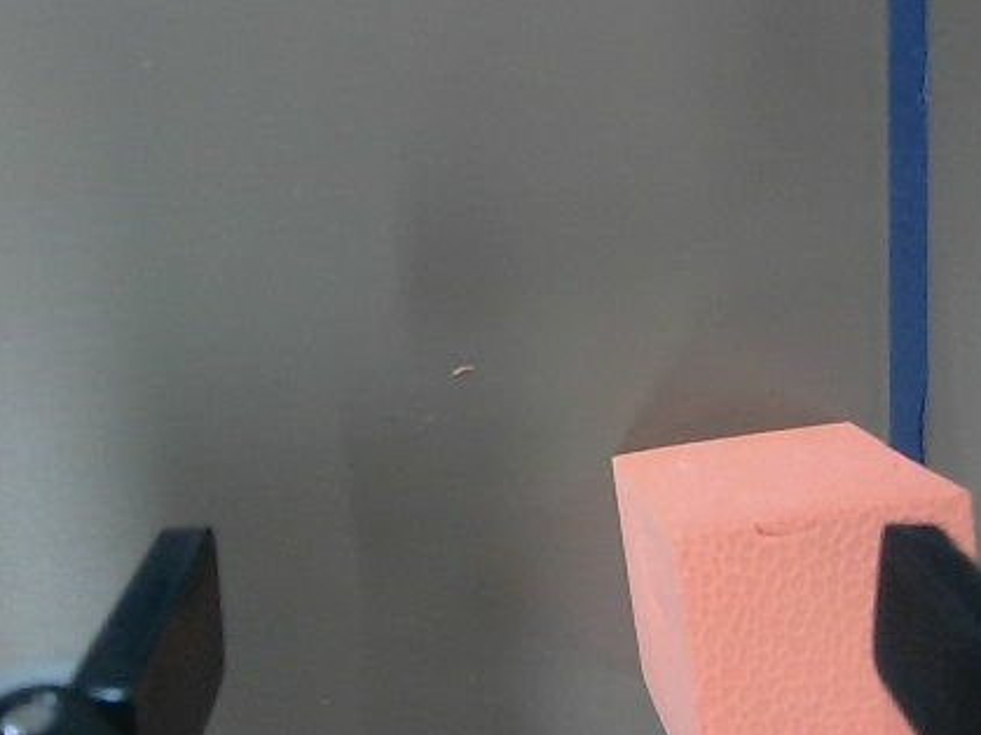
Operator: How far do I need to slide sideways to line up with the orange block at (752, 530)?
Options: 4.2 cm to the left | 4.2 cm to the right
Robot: 4.2 cm to the right
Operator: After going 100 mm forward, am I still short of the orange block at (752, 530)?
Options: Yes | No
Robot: No
